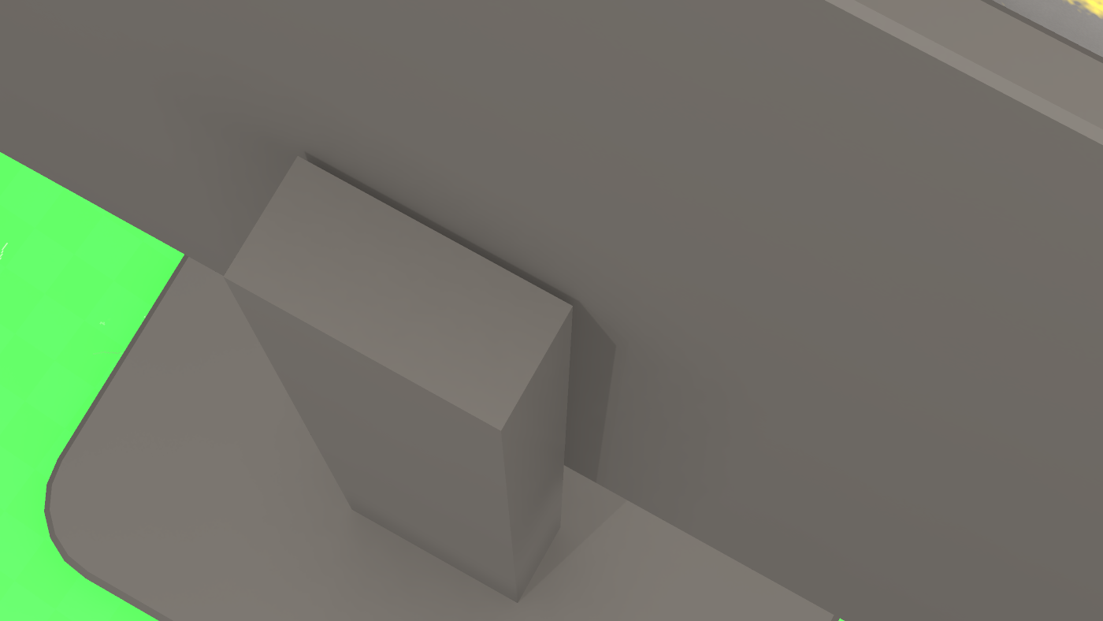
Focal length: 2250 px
What's the distance to the spot at (695, 555) from the camera position?
Roughly 0.65 meters from the viewpoint.

Not the pixel distance, the real one: how far is the spot at (648, 570) from the spot at (540, 563)?
Approximately 0.03 meters.

Along the viewing direction, how far away is the spot at (540, 563)?
The camera is 0.65 meters from the spot at (540, 563).

Estimate, in the real 3D scene, the distance from the spot at (94, 445) to the spot at (634, 516).
roughly 0.16 meters

Is the spot at (634, 516) nearer the camera than the spot at (740, 272), or is it the reverse?
Going with the spot at (740, 272).

Is the spot at (94, 445) less than 2 meters away from where the picture was taken?
Yes

Check whether the distance from the camera to the spot at (365, 544) is below 0.37 meters.
No

